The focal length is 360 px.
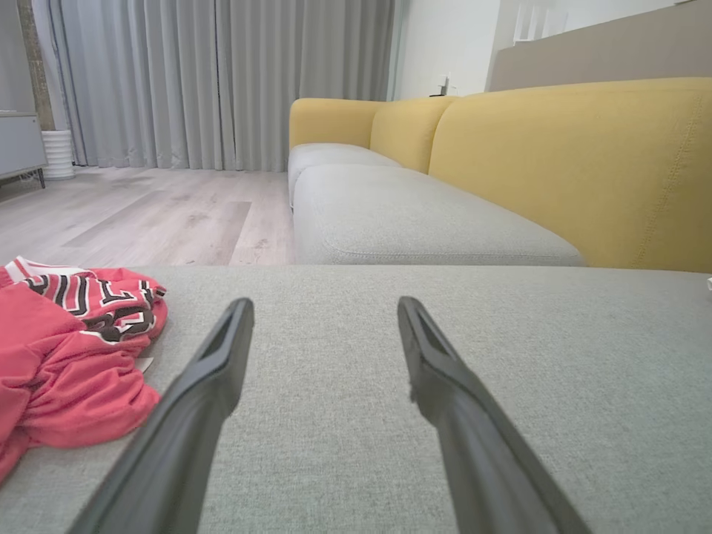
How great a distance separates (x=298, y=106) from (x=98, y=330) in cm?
283.4

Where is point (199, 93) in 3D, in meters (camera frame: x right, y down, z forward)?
(-1.466, -1.642, 3.329)

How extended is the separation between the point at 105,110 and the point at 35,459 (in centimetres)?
403.8

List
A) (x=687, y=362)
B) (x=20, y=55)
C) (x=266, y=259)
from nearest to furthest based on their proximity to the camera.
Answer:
(x=687, y=362) → (x=266, y=259) → (x=20, y=55)

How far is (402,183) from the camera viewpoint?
3.758 ft

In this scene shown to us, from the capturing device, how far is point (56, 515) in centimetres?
15.7

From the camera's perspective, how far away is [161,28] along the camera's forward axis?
10.117ft

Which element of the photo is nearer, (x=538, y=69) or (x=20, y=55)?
(x=538, y=69)

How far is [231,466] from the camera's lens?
0.192m

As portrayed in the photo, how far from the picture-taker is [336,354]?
28.7 cm

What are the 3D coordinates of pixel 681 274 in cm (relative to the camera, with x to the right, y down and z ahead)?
(50.0, 1.1, 57.7)

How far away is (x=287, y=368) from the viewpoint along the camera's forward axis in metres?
0.266

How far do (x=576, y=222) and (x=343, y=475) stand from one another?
854 millimetres

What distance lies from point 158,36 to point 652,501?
161.95 inches

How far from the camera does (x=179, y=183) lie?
2798mm

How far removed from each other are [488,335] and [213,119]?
147.98 inches

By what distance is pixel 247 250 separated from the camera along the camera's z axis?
5.110ft

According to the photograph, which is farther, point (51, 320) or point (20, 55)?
point (20, 55)

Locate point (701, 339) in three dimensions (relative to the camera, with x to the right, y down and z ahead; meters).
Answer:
(0.332, 0.070, 0.357)

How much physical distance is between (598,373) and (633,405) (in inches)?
1.30

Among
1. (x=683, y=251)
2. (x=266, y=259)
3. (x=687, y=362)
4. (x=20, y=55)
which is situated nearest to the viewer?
(x=687, y=362)

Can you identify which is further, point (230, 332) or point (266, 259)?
point (266, 259)

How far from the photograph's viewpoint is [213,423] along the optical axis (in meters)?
0.070
